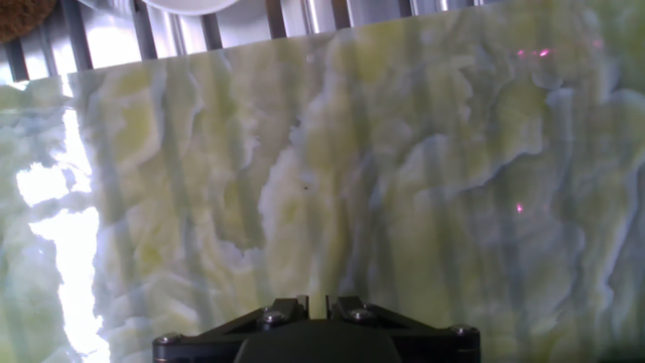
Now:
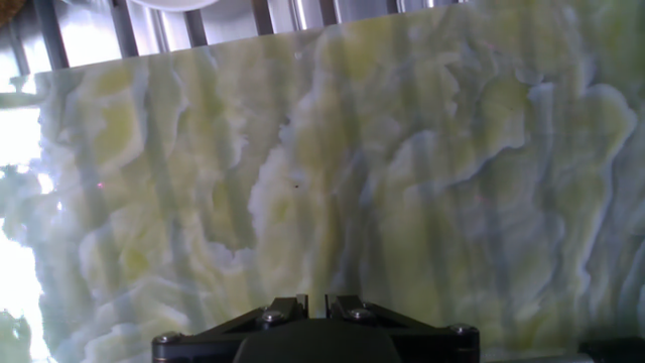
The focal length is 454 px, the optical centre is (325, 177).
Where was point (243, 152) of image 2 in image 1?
[254, 153]
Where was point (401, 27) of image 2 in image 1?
[414, 31]
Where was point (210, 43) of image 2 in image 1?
[225, 47]
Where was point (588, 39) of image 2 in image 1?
[611, 43]
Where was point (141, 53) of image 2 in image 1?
[160, 56]
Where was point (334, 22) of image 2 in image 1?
[346, 26]
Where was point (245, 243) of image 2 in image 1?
[254, 243]
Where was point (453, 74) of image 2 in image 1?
[467, 78]
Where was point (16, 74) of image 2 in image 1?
[45, 75]
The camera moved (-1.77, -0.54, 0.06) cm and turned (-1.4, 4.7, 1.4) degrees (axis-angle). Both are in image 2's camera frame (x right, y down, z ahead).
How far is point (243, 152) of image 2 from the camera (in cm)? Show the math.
Match in image 1: (254, 153)
Lens distortion: small
Without the rotation = (254, 153) rotated by (1.4, -4.7, -1.4) degrees = (214, 144)
Shift in x = 214 − 243 = -29 px
Pixels from centre = 214 − 325 = -111 px
Depth = (focal length × move right − pixels from centre × move ahead) / shift = (454 × (-1.77) − (-111) × 0.06) / (-29) = (-803.58 − (-6.66)) / (-29) = -796.92 / (-29) = 27.5 cm
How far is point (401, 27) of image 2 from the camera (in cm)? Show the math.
Match in image 1: (414, 31)
Lens distortion: small
Without the rotation = (414, 31) rotated by (1.4, -4.7, -1.4) degrees = (373, 19)
Shift in x = 373 − 401 = -28 px
Pixels from centre = 373 − 325 = 48 px
Depth = (focal length × move right − pixels from centre × move ahead) / shift = (454 × (-1.77) − 48 × 0.06) / (-28) = (-803.58 − 2.88) / (-28) = -806.46 / (-28) = 28.8 cm
